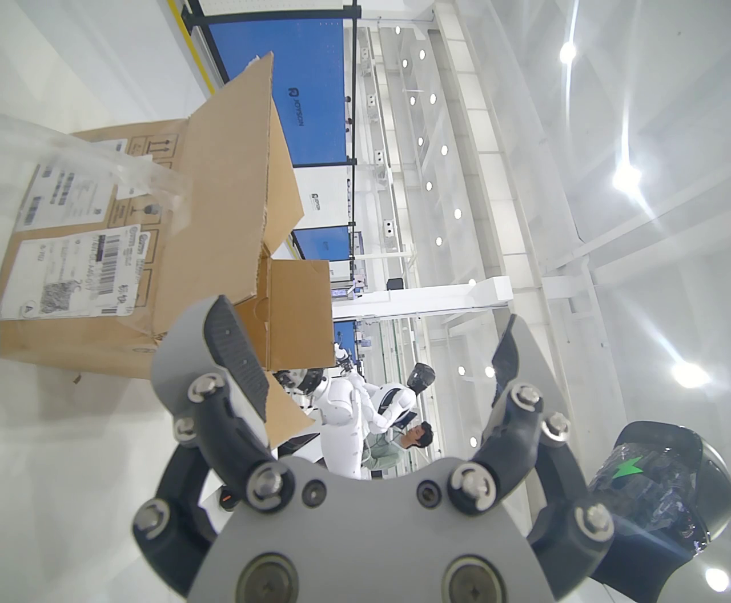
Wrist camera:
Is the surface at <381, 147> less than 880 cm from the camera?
yep
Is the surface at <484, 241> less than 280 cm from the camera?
nope
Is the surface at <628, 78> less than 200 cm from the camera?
nope
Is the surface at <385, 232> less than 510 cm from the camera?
nope
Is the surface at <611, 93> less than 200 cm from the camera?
nope
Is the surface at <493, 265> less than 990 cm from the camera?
yep
